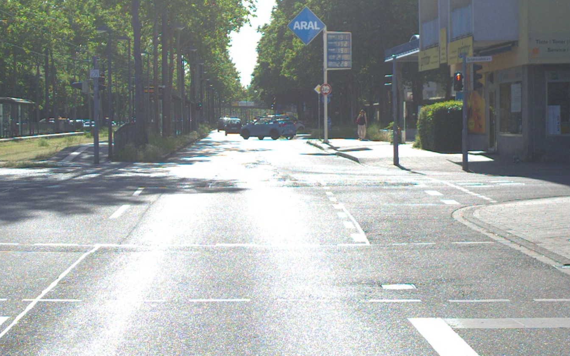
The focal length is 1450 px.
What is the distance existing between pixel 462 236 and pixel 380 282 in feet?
16.2

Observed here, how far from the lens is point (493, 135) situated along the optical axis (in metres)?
53.1

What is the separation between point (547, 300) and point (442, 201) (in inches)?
546

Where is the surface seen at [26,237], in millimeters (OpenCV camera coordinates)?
(-3199, 730, 17929)

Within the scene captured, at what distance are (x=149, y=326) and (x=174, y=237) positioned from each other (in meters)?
7.91

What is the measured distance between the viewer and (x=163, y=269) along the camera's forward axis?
1442cm

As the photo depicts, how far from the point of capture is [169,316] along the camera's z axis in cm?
1107

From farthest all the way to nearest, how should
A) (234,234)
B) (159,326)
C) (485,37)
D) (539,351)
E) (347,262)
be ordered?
1. (485,37)
2. (234,234)
3. (347,262)
4. (159,326)
5. (539,351)

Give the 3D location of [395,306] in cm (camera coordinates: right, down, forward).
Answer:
(90, 104, 1182)

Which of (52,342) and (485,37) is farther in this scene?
(485,37)

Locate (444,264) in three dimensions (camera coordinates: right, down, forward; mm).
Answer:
(1644, 886, 15004)

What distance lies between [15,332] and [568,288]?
5145 millimetres

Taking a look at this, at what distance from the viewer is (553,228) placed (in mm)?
18647

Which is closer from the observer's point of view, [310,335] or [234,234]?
[310,335]

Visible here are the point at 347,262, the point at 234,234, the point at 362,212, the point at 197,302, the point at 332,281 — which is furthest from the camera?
the point at 362,212

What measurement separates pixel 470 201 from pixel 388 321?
1521 centimetres

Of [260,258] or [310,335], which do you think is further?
[260,258]

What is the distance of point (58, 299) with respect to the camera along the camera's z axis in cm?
1212

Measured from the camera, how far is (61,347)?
960cm

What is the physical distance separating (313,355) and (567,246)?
770 centimetres

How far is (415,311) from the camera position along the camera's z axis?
1143cm

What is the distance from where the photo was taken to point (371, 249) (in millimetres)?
16842

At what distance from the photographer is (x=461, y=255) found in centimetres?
1586
